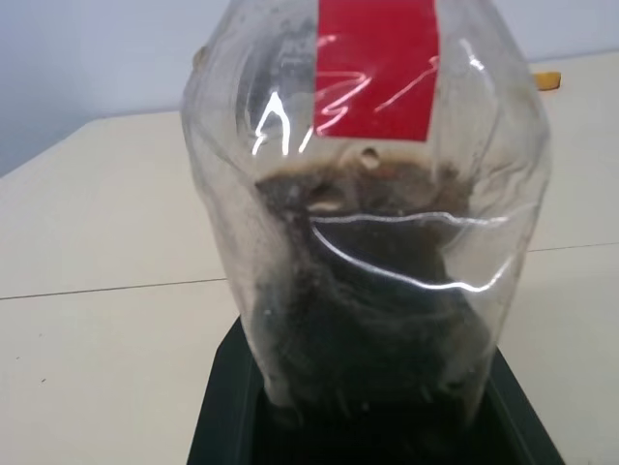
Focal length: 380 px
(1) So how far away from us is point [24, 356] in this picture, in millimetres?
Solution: 177 millimetres.
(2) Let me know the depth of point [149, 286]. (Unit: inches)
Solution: 8.3 inches.
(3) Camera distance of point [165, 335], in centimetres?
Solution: 17.7 centimetres.
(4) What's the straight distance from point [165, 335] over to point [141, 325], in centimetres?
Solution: 1.8 centimetres.
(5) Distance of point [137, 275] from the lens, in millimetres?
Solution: 220 millimetres.
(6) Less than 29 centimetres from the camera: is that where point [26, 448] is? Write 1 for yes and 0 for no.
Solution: 1
